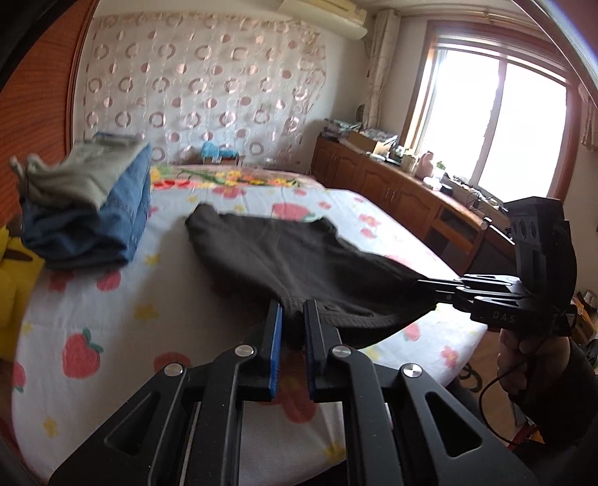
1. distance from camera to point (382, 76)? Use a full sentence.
From where the picture was taken, point (382, 76) is about 1.64 m away.
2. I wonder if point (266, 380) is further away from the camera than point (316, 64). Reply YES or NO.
NO
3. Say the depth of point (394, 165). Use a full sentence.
In this image, the depth of point (394, 165) is roughly 1.71 m.
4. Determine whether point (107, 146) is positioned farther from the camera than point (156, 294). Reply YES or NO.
YES
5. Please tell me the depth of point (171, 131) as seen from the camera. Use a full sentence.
The distance between the lens and point (171, 131) is 1.60 m.
